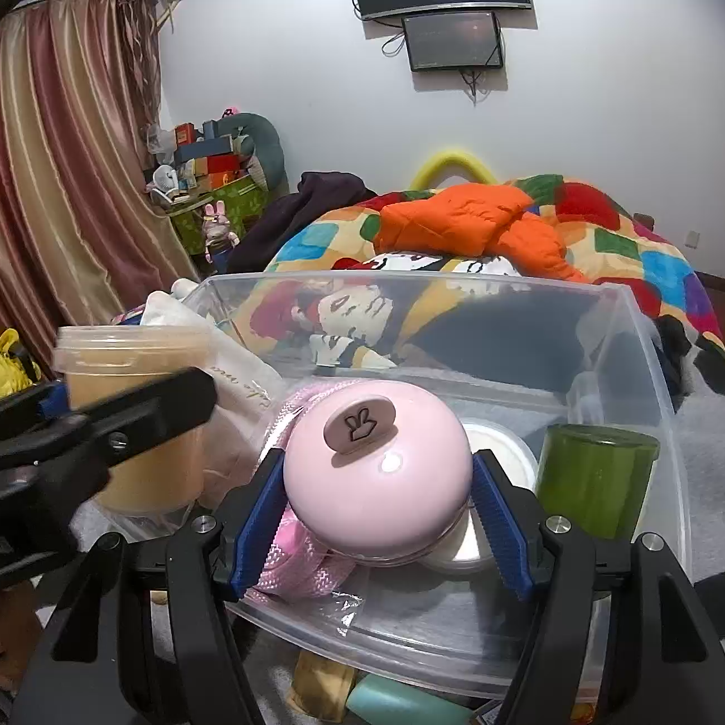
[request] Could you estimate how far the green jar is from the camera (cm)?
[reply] Estimated at 7.9 cm.
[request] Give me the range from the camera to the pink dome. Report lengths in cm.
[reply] About 8.7 cm.
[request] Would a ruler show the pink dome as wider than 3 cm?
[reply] Yes.
